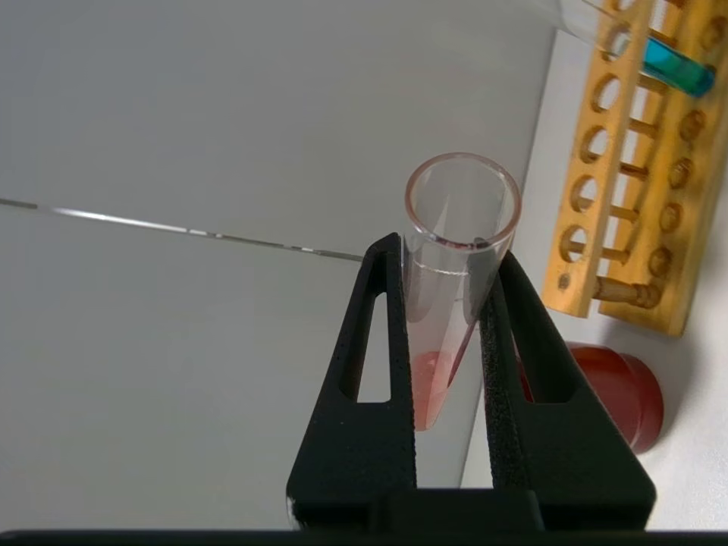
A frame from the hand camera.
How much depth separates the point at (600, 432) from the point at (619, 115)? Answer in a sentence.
The gap is 191 millimeters.
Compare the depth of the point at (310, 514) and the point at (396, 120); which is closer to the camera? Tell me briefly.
the point at (310, 514)
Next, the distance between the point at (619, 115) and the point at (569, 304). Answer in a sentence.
They're about 110 millimeters apart.
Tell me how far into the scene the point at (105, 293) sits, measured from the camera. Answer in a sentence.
The point at (105, 293) sits about 426 millimeters away.
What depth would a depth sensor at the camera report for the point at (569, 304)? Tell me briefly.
281 millimeters, roughly.
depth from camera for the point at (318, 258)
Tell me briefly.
About 464 millimeters from the camera.
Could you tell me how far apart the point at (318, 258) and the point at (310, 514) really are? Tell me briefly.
roughly 400 millimeters
